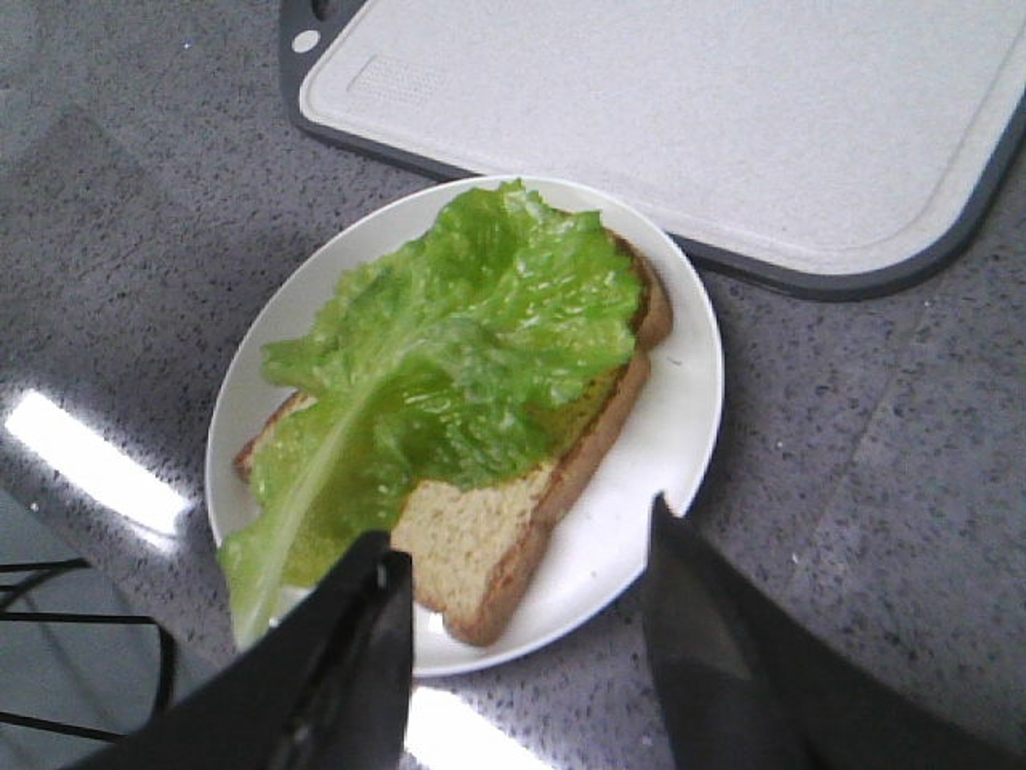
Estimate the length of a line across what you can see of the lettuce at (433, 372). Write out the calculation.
Real size: about 14.1 cm
Edges: (253, 494), (616, 250)
Size in the image = sqrt((616 - 253)^2 + (494 - 250)^2) = 437 px
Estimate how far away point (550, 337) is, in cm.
23.7
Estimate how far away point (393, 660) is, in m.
0.102
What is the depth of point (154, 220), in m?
0.395
